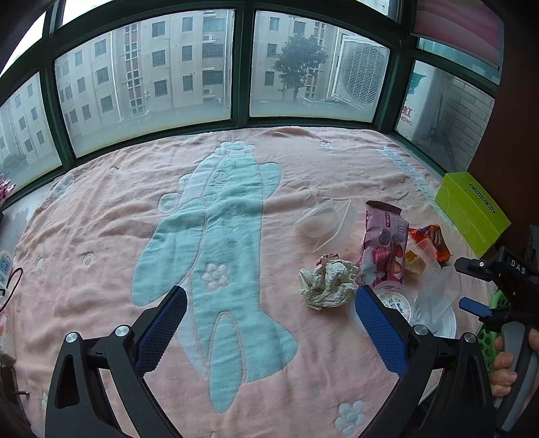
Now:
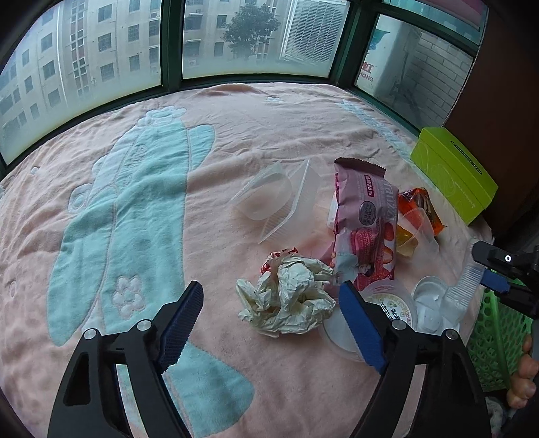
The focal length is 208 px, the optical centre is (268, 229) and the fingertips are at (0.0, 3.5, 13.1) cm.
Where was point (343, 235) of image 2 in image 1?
[368, 250]
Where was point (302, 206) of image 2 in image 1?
[343, 231]
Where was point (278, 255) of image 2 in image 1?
[327, 256]
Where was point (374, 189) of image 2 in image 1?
[390, 222]
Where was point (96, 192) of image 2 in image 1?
[185, 201]
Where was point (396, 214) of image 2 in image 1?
[405, 240]
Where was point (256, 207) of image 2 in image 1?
[312, 229]
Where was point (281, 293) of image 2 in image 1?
[327, 277]
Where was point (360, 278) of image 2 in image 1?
[377, 280]
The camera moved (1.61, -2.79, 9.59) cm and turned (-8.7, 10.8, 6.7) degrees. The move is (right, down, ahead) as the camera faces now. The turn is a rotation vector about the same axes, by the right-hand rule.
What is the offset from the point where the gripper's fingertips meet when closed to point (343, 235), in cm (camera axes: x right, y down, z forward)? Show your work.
In image 1: (368, 250)
Lens distortion: too large to triangulate
Estimated depth ≈ 16.3 cm
Right of the camera ≈ 6.1 cm
Down from the camera ≈ 0.5 cm
Offset = (right, down, depth) - fingertips = (6.1, 0.5, 16.3) - (0.0, 3.5, 13.1) = (6.1, -3.0, 3.2) cm
Is that point where the fingertips would close? no
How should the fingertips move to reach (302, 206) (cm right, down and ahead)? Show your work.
In image 1: (343, 231)
Lens distortion: too large to triangulate
Estimated depth ≈ 16.5 cm
Right of the camera = (x - centre x) · depth / focal length = (302 - 268) · 16.5 / 208 = 2.7 cm
Down from the camera = (y - centre y) · depth / focal length = (206 - 229) · 16.5 / 208 = -1.8 cm
Offset = (right, down, depth) - fingertips = (2.7, -1.8, 16.5) - (0.0, 3.5, 13.1) = (2.7, -5.3, 3.4) cm
Is that point where the fingertips would close? no
